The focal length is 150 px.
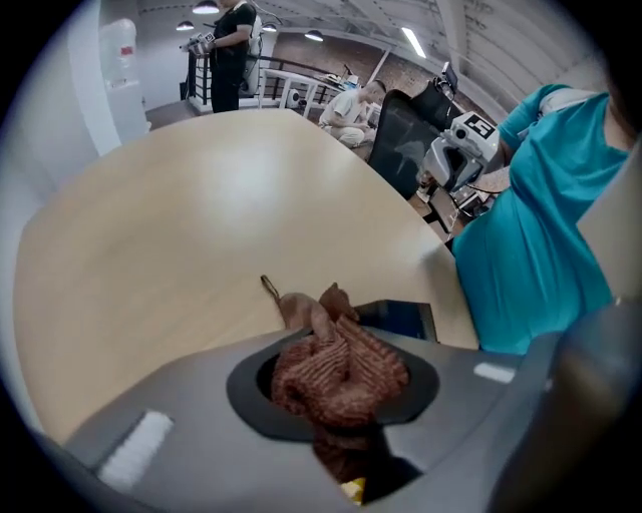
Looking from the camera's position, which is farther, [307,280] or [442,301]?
[442,301]

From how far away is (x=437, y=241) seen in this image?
0.373 meters

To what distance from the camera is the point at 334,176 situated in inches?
13.16

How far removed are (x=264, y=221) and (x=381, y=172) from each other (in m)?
0.793

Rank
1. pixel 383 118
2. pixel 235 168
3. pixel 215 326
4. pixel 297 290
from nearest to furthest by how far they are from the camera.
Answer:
pixel 215 326 < pixel 297 290 < pixel 235 168 < pixel 383 118

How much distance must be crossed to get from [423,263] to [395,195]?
207 millimetres

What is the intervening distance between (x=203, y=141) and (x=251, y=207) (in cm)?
27.9

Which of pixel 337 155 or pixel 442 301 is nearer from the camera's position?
pixel 442 301

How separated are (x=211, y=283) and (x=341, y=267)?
0.178m

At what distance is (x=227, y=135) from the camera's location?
302mm

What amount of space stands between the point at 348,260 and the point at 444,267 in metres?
0.297

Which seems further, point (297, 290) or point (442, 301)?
point (442, 301)

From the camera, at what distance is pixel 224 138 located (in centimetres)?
29.2

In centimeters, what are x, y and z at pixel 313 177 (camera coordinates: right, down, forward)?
(-1.8, -16.7, 30.9)

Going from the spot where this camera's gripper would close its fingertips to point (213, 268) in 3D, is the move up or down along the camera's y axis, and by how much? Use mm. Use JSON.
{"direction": "up", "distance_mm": 36}

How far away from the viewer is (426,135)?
59.6cm

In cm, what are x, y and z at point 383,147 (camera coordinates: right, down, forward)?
(31.3, -54.2, 64.6)

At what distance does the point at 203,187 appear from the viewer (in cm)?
21.1

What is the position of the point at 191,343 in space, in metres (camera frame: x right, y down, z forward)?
(-0.141, 0.096, 0.120)

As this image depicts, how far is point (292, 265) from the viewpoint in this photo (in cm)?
20.5

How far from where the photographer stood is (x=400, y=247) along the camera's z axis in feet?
0.974

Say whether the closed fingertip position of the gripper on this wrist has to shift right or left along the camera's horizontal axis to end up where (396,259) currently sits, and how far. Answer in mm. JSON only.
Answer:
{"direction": "right", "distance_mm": 138}

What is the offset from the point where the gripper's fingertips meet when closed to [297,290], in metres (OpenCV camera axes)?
(-0.039, -0.007, 0.081)

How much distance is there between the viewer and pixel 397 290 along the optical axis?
245 mm

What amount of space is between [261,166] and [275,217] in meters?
0.142

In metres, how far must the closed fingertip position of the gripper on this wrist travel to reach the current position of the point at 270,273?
0.113

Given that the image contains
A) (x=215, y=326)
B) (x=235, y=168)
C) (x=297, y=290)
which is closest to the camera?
(x=215, y=326)
